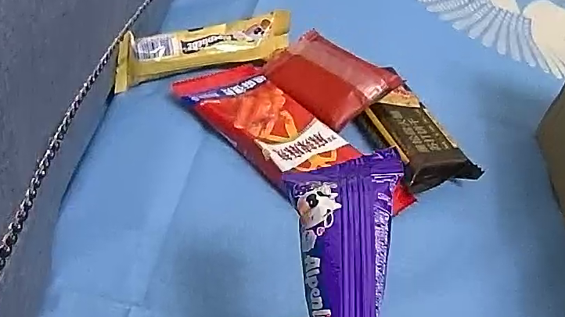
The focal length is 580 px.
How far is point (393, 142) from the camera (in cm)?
34.2
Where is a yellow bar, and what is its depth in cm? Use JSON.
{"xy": [203, 47], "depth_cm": 35.2}
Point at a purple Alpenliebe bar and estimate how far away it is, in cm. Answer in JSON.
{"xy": [343, 268], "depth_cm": 15.2}
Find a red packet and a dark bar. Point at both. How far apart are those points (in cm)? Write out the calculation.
Red packet: pixel (269, 135), depth ≈ 32.2 cm
Dark bar: pixel (422, 143), depth ≈ 34.5 cm
Offset in the image plane ≈ 8.8 cm
Depth offset = 34.5 - 32.2 = 2.3 cm
Total distance = √(offset in the image plane² + depth offset²) = √(8.8² + 2.3²) = 9.1 cm
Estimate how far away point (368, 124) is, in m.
0.36
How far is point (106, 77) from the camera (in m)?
0.31
